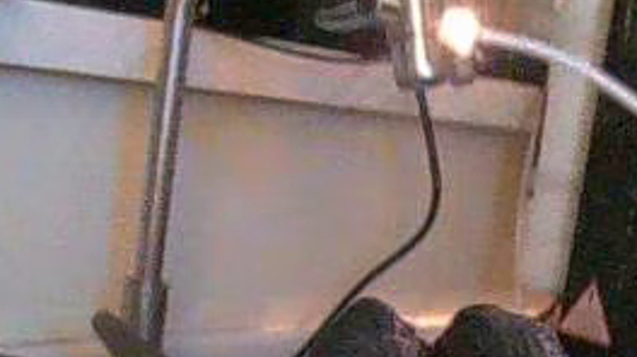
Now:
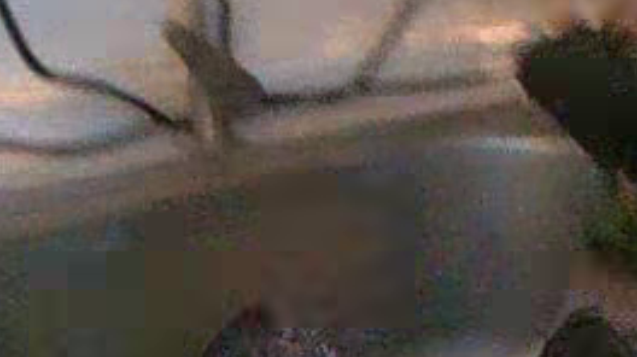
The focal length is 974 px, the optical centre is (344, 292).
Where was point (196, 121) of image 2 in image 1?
out of view
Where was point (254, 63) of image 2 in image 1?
[191, 335]
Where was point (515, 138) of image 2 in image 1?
out of view
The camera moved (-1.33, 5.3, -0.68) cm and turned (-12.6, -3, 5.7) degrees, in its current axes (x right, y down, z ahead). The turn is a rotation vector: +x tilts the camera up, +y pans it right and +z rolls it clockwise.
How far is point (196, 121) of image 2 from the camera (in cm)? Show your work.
In image 1: out of view, so can't triangulate
Depth ≈ 59.8 cm
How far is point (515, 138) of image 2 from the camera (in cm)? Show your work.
In image 1: out of view, so can't triangulate
Depth ≈ 66.5 cm
